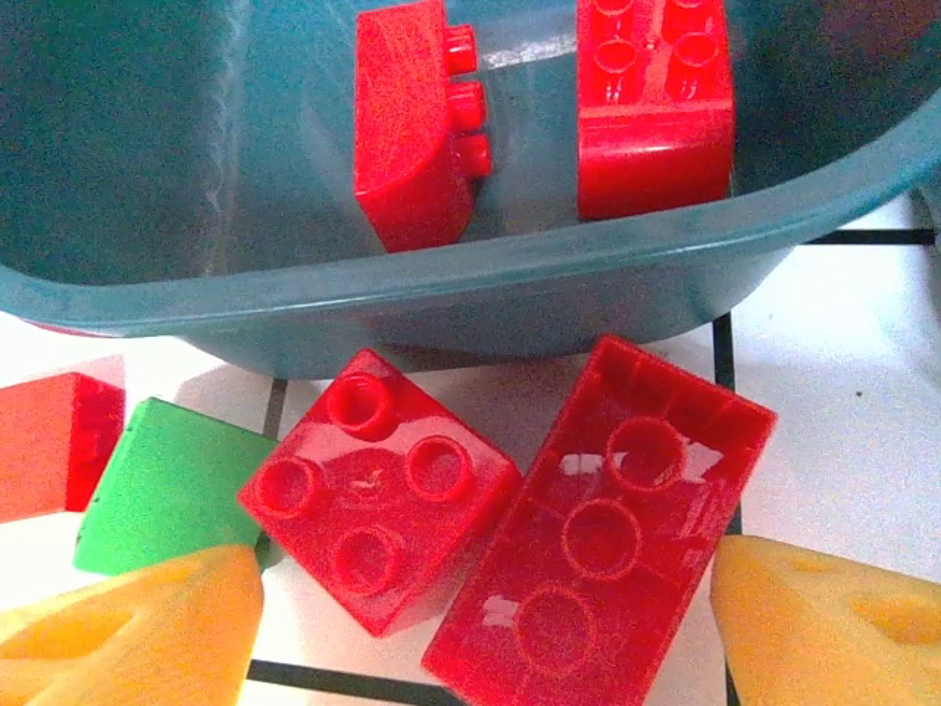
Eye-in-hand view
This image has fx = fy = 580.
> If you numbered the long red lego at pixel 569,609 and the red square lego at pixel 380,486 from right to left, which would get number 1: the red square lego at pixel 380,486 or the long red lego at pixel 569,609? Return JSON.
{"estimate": "the long red lego"}
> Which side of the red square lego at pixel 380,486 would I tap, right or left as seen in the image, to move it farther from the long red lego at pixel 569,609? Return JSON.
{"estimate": "right"}
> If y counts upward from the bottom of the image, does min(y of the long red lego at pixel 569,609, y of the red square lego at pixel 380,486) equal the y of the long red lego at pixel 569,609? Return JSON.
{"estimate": "yes"}
